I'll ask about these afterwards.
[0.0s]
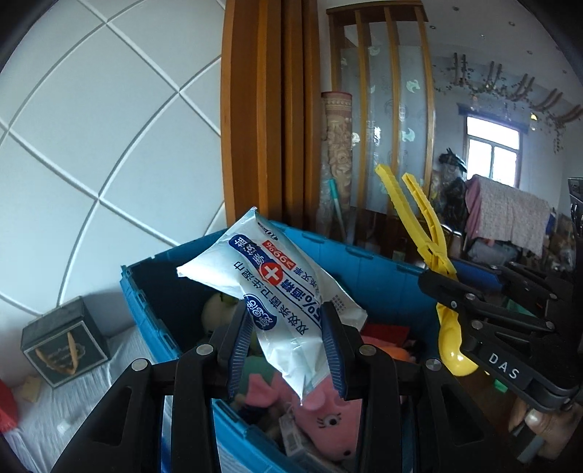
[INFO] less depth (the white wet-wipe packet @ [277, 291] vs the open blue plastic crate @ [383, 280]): white wet-wipe packet
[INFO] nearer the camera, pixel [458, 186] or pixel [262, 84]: pixel [262, 84]
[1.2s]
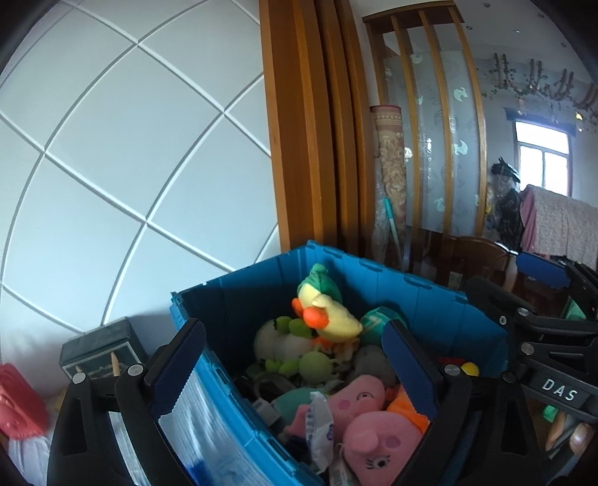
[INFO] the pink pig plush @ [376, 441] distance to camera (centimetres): 17.0
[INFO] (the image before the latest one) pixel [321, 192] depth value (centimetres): 112.9
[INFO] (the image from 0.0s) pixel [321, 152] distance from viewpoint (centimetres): 104.5
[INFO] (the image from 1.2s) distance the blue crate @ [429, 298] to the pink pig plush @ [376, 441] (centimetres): 30.3
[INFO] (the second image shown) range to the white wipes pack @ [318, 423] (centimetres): 21.6
